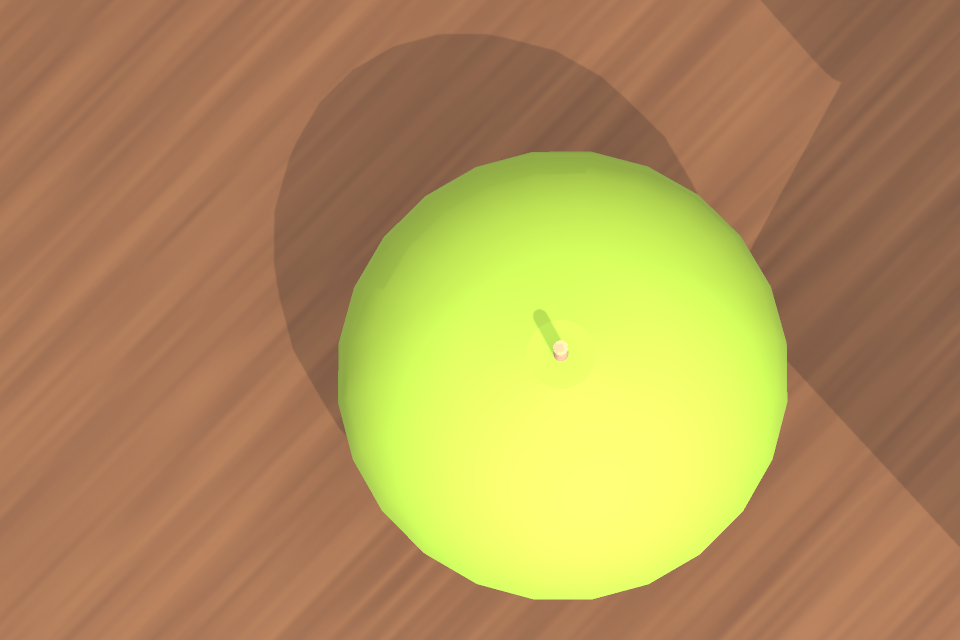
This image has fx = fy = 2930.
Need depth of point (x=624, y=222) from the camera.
~50.7 cm
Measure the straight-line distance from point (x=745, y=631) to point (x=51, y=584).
~13.5 cm
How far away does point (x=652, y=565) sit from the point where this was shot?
~51.7 cm
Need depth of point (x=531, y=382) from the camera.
~49.8 cm
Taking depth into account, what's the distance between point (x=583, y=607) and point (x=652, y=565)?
~5.4 cm
